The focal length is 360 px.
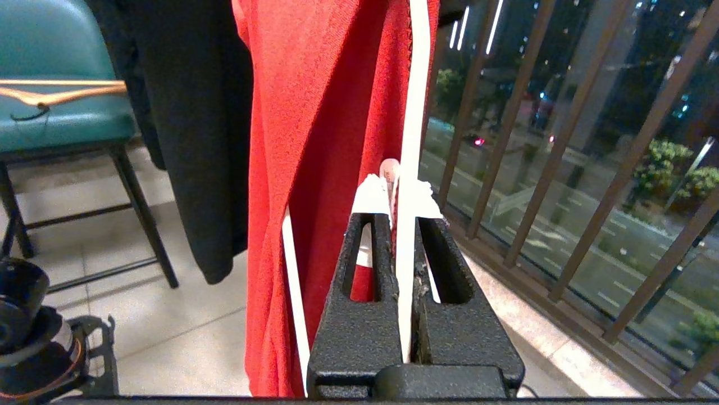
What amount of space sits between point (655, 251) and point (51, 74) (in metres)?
1.48

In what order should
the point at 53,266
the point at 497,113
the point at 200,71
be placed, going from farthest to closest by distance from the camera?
the point at 53,266 > the point at 497,113 > the point at 200,71

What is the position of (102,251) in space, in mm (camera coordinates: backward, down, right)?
(-1307, 184, -950)

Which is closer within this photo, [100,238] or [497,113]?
[497,113]

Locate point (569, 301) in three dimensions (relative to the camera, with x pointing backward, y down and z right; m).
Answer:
(-0.834, 0.232, 0.476)

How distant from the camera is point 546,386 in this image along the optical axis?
2.644 ft

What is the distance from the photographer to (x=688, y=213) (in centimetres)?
63.5

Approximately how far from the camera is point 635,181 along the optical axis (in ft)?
2.25

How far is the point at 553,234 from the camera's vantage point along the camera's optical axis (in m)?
0.85

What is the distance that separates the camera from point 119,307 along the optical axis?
1.15m

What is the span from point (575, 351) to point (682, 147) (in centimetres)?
46.2

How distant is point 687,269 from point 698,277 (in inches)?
0.91

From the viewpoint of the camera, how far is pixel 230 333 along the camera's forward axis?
3.627ft

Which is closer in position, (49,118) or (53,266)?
(49,118)

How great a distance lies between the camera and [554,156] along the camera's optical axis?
0.80 metres

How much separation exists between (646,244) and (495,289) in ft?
1.14

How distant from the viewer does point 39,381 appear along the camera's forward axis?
0.43m

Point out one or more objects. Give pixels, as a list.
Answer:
- hanger [413,112]
